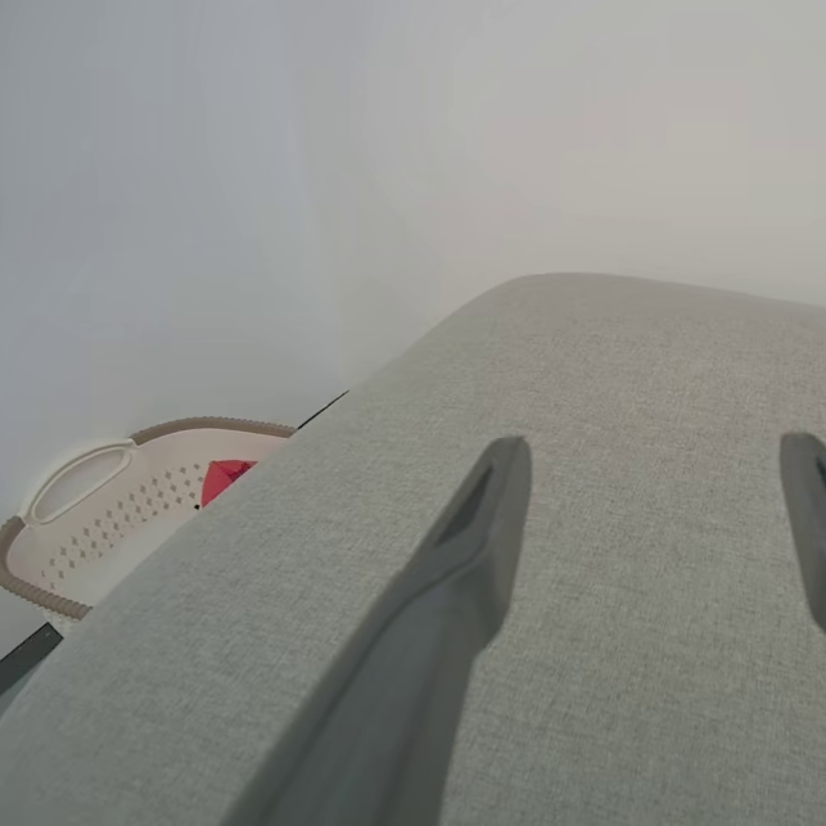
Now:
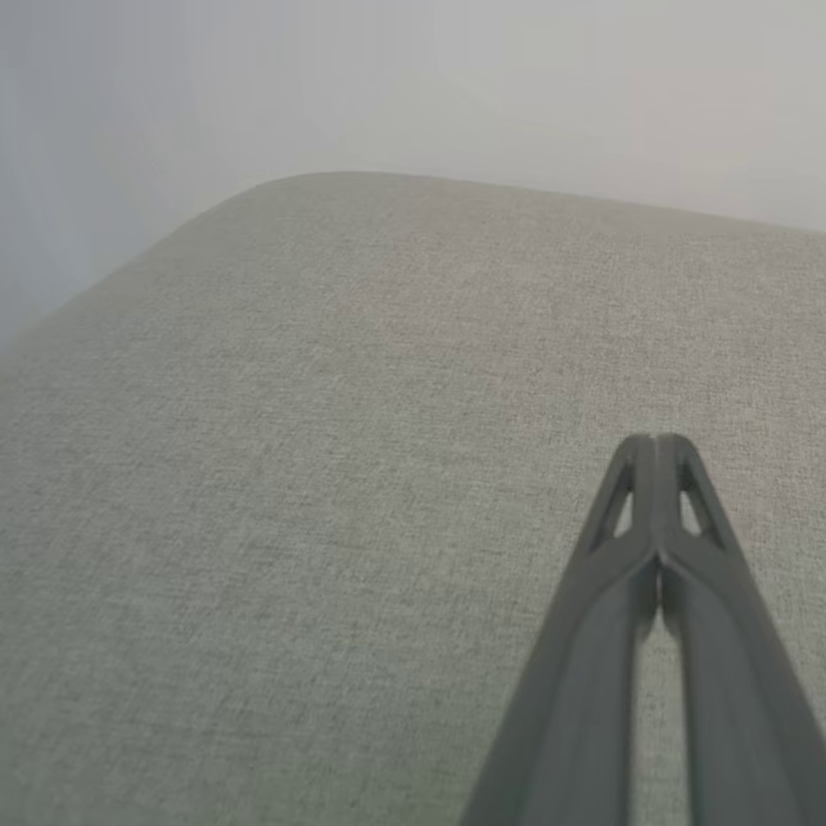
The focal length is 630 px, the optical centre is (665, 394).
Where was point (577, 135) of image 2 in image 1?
[763, 242]
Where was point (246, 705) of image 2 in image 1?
[569, 708]
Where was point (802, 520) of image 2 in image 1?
out of view
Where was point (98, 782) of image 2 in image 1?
[466, 752]
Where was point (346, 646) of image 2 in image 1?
[640, 672]
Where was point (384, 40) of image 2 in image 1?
[607, 162]
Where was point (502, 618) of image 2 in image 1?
[761, 667]
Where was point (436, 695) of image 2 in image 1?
[713, 722]
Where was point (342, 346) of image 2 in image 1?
[605, 425]
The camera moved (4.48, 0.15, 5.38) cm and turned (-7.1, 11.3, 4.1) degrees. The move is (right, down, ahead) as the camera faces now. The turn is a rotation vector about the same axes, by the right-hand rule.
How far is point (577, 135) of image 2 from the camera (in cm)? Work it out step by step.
In image 1: (763, 242)
Lens distortion: small
Corrected for the turn = (763, 242) rotated by (7.1, -11.3, -4.1) degrees = (625, 156)
Disparity in x = 625 - 577 = 48 px
Pixels from centre = 625 - 665 = -40 px
Depth = (focal length * move right - pixels from centre * move ahead) / disparity = (630 * 4.48 - (-40) * 5.38) / 48 = (2822.4 - (-215.2)) / 48 = 3037.6 / 48 = 63.3 cm
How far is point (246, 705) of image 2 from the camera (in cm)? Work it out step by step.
In image 1: (569, 708)
Lens distortion: too large to triangulate
Estimated depth: about 16.9 cm
